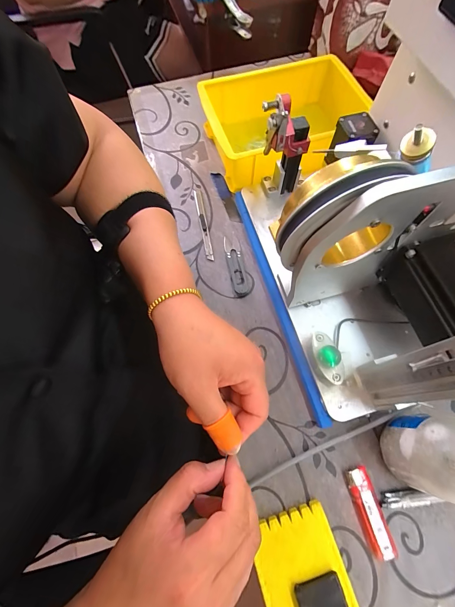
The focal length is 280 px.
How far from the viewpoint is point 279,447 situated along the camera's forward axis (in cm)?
31.3

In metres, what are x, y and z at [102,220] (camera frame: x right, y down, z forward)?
(-0.125, -0.083, 0.276)

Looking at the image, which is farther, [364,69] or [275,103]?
[364,69]

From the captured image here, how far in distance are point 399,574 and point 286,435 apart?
0.517 ft

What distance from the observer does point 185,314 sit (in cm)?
21.9

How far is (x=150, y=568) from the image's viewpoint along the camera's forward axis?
0.554 ft

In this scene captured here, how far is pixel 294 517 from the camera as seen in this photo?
0.280 meters

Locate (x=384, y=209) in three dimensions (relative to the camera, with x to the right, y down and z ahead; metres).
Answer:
(0.110, -0.066, 0.194)

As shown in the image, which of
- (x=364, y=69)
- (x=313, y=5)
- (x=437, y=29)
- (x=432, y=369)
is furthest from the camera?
(x=313, y=5)

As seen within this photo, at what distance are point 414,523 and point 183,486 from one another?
0.844 ft

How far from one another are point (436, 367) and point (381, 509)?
0.608 ft

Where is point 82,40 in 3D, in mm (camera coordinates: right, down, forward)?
(-491, -892, 939)

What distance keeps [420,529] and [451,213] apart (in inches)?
12.19

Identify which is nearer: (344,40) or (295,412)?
(295,412)

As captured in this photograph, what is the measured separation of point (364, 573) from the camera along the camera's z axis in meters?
0.270

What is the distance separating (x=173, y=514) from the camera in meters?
0.195

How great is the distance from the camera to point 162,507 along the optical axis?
19.3 centimetres

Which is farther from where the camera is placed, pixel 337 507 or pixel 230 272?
pixel 230 272

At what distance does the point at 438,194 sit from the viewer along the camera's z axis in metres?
0.196

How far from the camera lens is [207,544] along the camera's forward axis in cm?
17.0

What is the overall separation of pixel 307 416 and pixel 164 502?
0.191 meters

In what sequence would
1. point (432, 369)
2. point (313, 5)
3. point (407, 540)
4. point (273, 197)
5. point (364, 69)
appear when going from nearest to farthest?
point (432, 369) < point (407, 540) < point (273, 197) < point (364, 69) < point (313, 5)

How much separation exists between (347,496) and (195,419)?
204 mm
